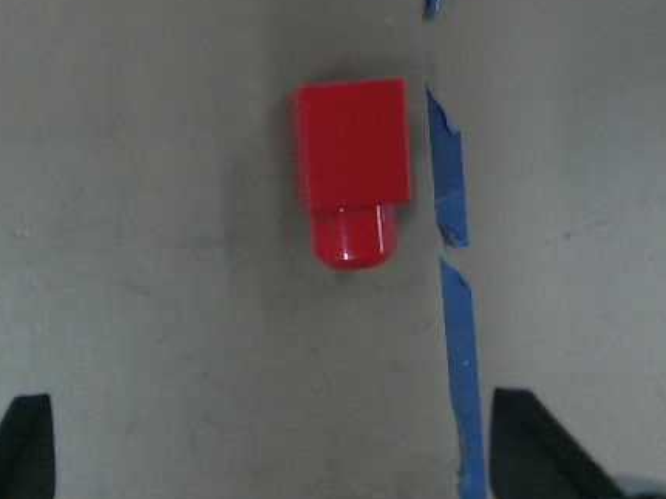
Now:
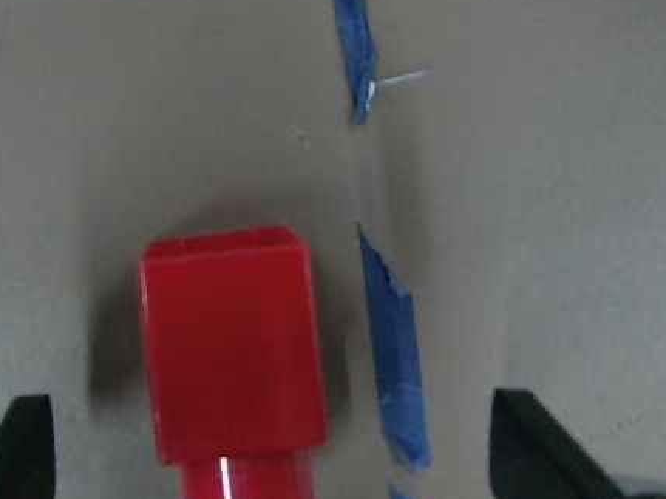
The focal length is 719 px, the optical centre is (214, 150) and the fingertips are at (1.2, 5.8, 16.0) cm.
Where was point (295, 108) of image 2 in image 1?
[388, 5]
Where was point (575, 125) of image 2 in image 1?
[576, 24]
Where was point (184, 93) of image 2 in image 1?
out of view
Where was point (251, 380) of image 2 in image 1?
[364, 161]
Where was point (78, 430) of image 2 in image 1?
[249, 196]
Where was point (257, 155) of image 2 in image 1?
[362, 36]
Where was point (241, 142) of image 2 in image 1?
[352, 27]
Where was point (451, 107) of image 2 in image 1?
[492, 8]
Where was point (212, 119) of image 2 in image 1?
[333, 11]
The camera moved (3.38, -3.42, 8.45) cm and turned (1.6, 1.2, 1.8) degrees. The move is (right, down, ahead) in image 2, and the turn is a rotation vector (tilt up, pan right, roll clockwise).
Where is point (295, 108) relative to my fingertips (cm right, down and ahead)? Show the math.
In image 1: (388, 5)
Lens distortion: small
Corrected for the turn = (388, 5) rotated by (-1.6, -1.2, -1.8) degrees = (367, 21)
Parallax in y = 21 − 108 = -87 px
Pixels from centre = 21 − 150 = -129 px
Depth = (focal length × move down − pixels from centre × move ahead) ÷ parallax = (719 × (-3.42) − (-129) × 8.45) ÷ (-87) = (-2458.98 − (-1090.05)) ÷ (-87) = -1368.93 ÷ (-87) = 15.7 cm
Right of the camera = (x − centre x) × depth ÷ focal length = (295 − 214) × 15.7 ÷ 719 = 1.8 cm
Down from the camera = (y − centre y) × depth ÷ focal length = (108 − 150) × 15.7 ÷ 719 = -0.9 cm
Offset = (right, down, depth) − fingertips = (1.8, -0.9, 15.7) − (1.2, 5.8, 16.0) = (0.6, -6.7, -0.3) cm
Would closing now pinch that exact spot? no
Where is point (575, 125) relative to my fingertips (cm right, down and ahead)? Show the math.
In image 1: (576, 24)
Lens distortion: small
Corrected for the turn = (576, 24) rotated by (-1.6, -1.2, -1.8) degrees = (552, 35)
Parallax in y = 35 − 125 = -90 px
Pixels from centre = 35 − 150 = -115 px
Depth = (focal length × move down − pixels from centre × move ahead) ÷ parallax = (719 × (-3.42) − (-115) × 8.45) ÷ (-90) = (-2458.98 − (-971.75)) ÷ (-90) = -1487.23 ÷ (-90) = 16.5 cm
Right of the camera = (x − centre x) × depth ÷ focal length = (575 − 214) × 16.5 ÷ 719 = 8.3 cm
Down from the camera = (y − centre y) × depth ÷ focal length = (125 − 150) × 16.5 ÷ 719 = -0.6 cm
Offset = (right, down, depth) − fingertips = (8.3, -0.6, 16.5) − (1.2, 5.8, 16.0) = (7.1, -6.4, 0.5) cm
Would closing now pinch that exact spot? no
